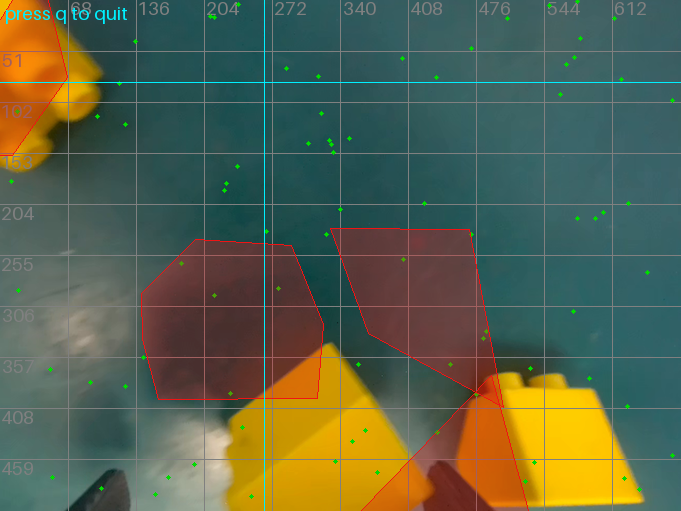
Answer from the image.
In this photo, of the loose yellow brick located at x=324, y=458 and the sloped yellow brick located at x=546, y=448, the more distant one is the sloped yellow brick.
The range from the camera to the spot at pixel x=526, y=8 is 10.7 centimeters.
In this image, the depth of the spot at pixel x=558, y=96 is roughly 11.5 centimeters.
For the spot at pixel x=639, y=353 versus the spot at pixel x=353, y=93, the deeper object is the spot at pixel x=639, y=353.
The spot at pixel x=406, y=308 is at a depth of 11.3 centimeters.
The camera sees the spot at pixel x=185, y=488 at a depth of 10.2 centimeters.
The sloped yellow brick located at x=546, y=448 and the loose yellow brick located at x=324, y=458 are 6.7 centimeters apart.
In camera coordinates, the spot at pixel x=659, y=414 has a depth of 15.2 centimeters.
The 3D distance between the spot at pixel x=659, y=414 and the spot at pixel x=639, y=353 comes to 2.8 centimeters.
